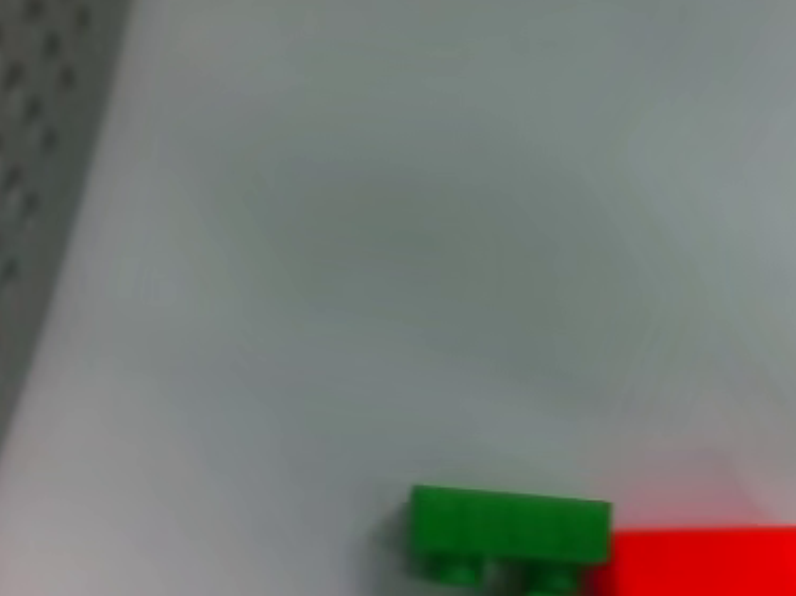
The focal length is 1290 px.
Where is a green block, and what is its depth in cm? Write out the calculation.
Location: (467, 528)
Endpoints: (412, 532), (607, 549)
Apparent size = sqrt((607 - 412)**2 + (549 - 532)**2) = 196 px
Actual size ~ 3.0 cm
Distance from the camera = focal length * actual size / apparent size = 1290 * 3.0 / 196 = 19.7 cm
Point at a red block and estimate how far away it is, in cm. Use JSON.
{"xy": [680, 594], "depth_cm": 20.0}
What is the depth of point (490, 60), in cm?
24.1
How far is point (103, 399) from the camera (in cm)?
21.6
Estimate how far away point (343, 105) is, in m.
0.236
